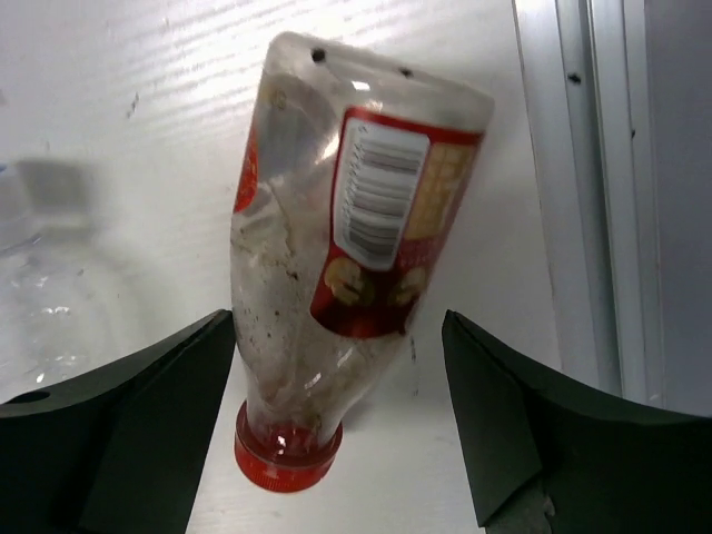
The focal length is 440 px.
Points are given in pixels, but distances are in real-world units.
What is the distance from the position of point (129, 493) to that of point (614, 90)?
0.543ft

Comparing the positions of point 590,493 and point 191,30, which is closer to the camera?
point 590,493

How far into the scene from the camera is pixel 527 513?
0.078 metres

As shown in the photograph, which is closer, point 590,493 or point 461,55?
point 590,493

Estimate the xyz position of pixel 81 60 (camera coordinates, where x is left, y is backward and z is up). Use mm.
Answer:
(88, -138, 68)

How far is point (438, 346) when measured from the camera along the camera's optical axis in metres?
0.172

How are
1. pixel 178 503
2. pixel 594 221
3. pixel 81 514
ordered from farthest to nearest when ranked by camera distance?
pixel 594 221 → pixel 178 503 → pixel 81 514

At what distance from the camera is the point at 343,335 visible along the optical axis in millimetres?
126

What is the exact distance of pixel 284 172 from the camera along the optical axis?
0.362 ft

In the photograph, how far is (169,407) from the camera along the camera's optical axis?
9.9 centimetres

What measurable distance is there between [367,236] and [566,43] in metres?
0.085

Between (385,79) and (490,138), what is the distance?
0.052 meters

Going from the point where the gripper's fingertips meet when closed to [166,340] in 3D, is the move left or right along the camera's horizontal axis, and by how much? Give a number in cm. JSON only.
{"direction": "left", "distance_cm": 4.3}

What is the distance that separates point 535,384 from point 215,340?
0.090m

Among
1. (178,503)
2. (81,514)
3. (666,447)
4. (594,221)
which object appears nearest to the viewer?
(666,447)

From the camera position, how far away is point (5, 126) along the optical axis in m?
0.149

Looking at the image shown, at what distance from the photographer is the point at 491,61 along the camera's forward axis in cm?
12.8

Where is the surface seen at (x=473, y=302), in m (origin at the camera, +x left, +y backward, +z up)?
(-0.044, -0.163, -0.011)

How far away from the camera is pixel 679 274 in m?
0.153

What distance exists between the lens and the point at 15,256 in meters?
0.170

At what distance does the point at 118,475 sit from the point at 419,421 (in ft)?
0.438

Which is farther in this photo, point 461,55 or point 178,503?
point 461,55

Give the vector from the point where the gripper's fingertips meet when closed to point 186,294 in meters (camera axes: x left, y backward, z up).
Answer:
(0.061, -0.021, 0.008)

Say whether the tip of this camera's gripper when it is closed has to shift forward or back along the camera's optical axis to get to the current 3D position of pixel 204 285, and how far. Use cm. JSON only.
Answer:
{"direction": "forward", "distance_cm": 1.9}

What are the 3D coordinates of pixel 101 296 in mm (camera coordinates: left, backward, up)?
(103, -175, -9)

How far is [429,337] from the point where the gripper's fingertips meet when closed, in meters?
0.042

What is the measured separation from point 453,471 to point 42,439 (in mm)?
178
